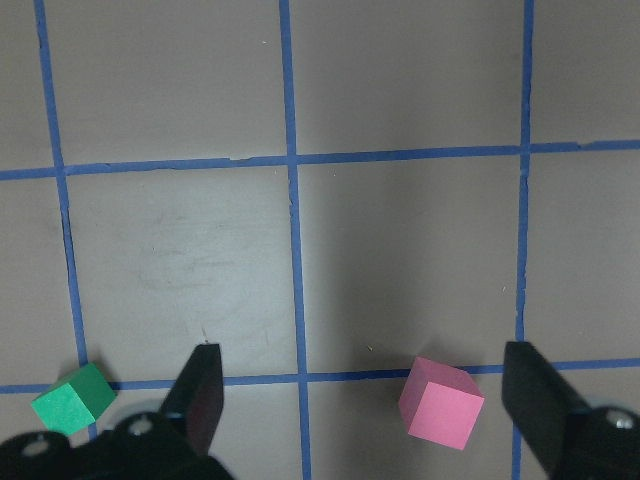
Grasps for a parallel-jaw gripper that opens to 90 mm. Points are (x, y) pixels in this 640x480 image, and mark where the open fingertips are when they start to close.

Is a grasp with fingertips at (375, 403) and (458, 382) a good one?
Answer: No

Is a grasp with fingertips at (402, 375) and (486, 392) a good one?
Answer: Yes

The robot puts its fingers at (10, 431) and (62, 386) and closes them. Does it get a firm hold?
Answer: No

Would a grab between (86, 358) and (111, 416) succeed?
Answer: Yes

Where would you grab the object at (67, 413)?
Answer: [[51, 371], [106, 421]]

